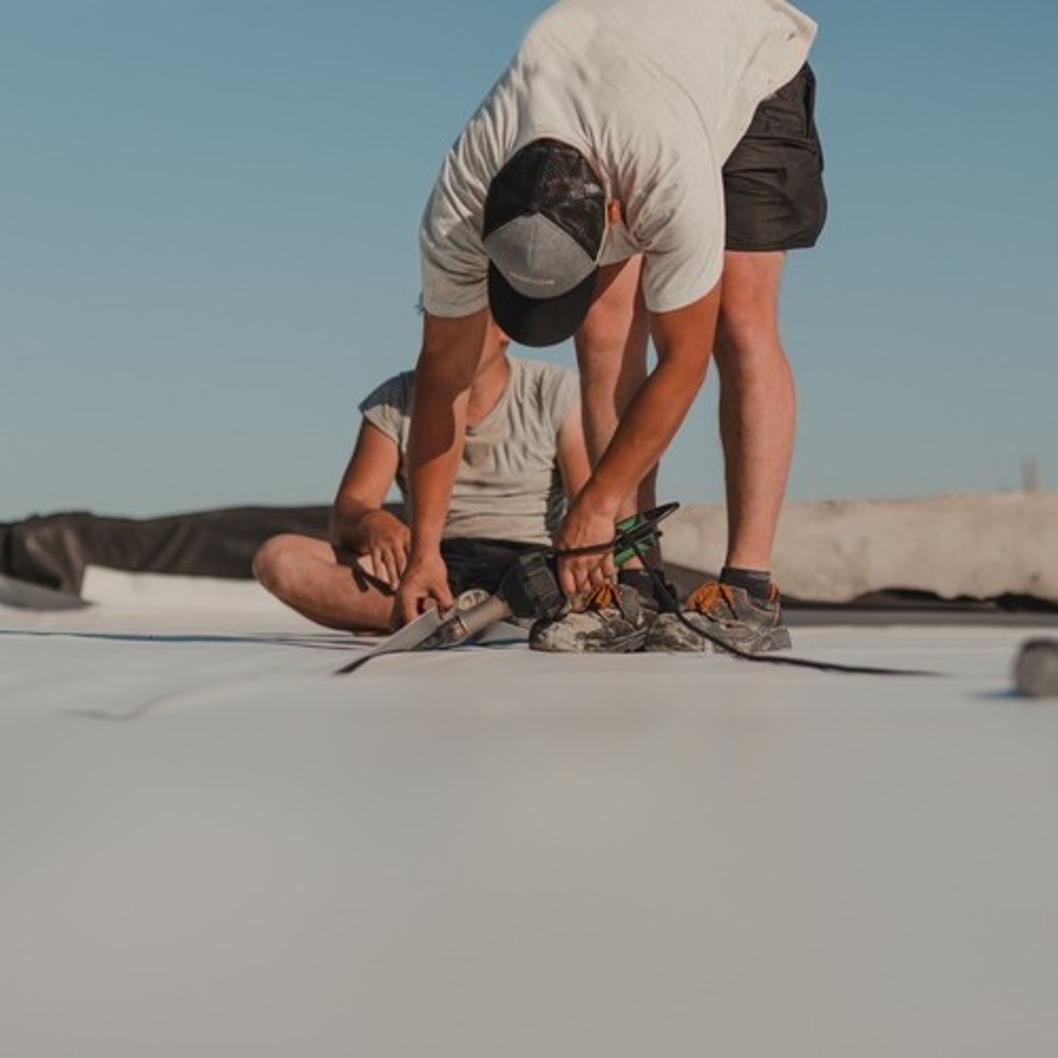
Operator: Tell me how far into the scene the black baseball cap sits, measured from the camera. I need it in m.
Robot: Around 3.27 m.
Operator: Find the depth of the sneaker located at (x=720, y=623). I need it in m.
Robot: About 3.64 m.
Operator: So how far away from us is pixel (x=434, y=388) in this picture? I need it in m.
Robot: Somewhere near 3.69 m.
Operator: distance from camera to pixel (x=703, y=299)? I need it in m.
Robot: It's 3.42 m away.
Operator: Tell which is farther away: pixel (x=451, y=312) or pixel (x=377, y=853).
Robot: That's pixel (x=451, y=312).
